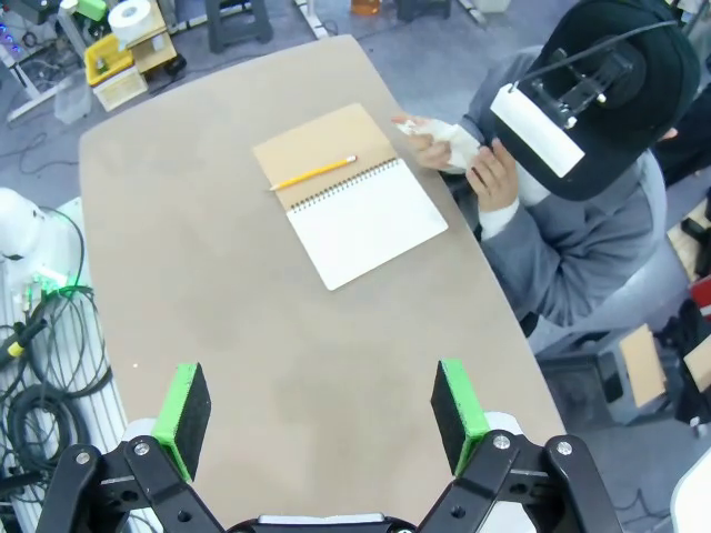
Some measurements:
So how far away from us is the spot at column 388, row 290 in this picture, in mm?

It's roughly 576 millimeters from the lens.

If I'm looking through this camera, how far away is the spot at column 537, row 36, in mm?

Roughly 1979 millimeters from the viewpoint.

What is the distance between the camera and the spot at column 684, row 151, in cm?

It's 122.4 centimeters away.

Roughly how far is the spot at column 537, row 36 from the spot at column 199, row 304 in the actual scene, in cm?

It's about 245.8 centimeters.

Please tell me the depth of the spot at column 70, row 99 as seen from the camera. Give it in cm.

The depth is 164.6 centimeters.

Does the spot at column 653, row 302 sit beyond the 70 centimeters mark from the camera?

yep

